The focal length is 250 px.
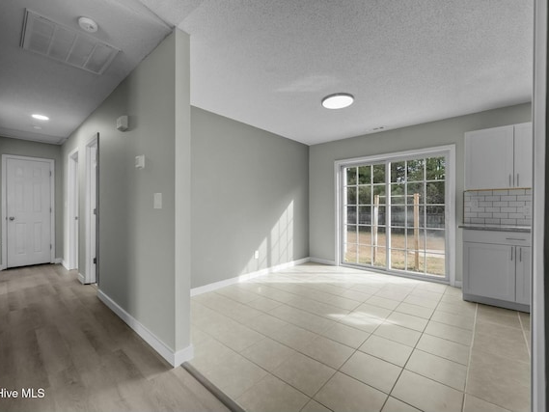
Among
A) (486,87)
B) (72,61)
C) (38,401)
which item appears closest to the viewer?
(38,401)

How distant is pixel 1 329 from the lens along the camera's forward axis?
2.25m

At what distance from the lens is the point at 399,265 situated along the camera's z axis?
4376mm

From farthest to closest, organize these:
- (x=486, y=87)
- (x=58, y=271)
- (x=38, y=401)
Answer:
(x=58, y=271) > (x=486, y=87) > (x=38, y=401)

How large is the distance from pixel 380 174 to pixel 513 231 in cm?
199

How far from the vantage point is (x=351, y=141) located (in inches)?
189

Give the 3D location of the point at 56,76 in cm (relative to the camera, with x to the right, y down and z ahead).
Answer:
(-218, -129, 247)

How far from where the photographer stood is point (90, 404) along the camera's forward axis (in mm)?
1453

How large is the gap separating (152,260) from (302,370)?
1427 millimetres

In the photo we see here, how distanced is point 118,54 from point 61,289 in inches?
124

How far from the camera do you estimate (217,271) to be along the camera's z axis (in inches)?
141

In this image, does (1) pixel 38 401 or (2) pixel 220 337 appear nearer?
(1) pixel 38 401

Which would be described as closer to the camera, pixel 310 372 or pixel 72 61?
pixel 310 372

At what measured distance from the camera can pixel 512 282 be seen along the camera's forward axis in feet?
9.65

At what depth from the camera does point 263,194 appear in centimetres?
433

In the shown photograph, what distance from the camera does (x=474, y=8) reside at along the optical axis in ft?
5.63

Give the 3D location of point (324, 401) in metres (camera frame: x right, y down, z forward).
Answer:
(0.29, 1.16, 1.53)

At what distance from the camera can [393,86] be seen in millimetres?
2796

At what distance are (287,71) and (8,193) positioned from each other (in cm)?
543

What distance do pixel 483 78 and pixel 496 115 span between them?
3.73 feet

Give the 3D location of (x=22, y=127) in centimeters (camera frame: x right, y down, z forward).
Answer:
(-409, -127, 398)

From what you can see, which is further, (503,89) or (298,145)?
(298,145)

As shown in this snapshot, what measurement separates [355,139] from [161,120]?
12.1 ft
